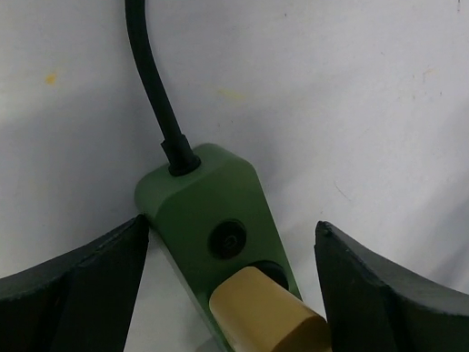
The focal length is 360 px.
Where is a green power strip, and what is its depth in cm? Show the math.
Pixel: (211, 216)
Edges: (183, 279), (275, 224)
Apparent size = √((275 − 183)² + (279 − 224)²) = 107 px
Real size ≈ 4.4 cm
Distance from the camera = focal length × real size ÷ apparent size = 360 × 4.4 ÷ 107 = 14.8 cm
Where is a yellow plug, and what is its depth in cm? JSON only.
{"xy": [281, 339], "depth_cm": 11.3}
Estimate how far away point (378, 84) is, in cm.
20.5
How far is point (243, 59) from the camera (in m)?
0.16
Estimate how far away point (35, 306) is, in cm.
7.1
